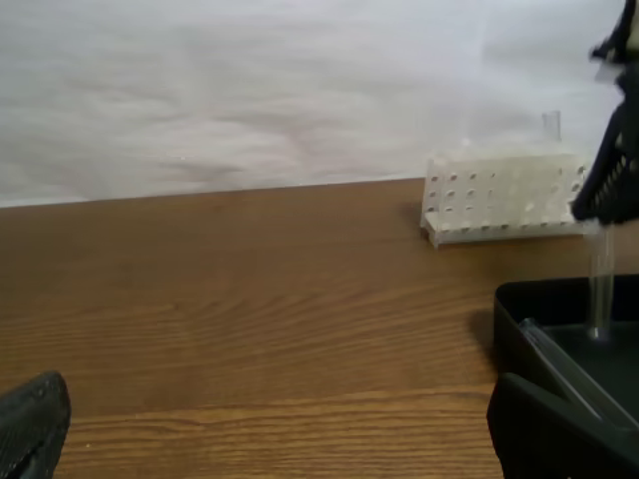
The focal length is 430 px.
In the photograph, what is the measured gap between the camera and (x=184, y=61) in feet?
1.756

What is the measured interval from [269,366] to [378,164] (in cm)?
39.3

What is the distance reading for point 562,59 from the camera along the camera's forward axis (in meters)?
0.605

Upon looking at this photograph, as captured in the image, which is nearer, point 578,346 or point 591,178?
point 591,178

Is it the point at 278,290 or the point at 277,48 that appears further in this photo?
the point at 277,48

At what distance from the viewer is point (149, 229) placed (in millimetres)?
533

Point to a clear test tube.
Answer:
(595, 288)

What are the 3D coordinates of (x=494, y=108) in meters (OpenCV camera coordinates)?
(0.241, -0.182, 0.625)

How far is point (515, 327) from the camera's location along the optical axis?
12.32 inches

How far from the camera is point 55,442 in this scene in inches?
3.48

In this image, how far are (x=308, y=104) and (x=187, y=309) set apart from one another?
330mm

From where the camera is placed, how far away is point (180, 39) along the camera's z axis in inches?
20.52

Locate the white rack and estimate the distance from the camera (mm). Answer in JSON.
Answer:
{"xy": [498, 193], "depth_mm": 470}

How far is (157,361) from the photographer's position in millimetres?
338

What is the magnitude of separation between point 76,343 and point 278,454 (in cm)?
20.8

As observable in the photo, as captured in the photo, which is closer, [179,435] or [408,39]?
[179,435]

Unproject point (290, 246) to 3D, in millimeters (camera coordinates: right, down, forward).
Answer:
(-34, 8, 493)

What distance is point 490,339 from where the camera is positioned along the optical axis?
0.363m

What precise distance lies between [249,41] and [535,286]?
1.390ft
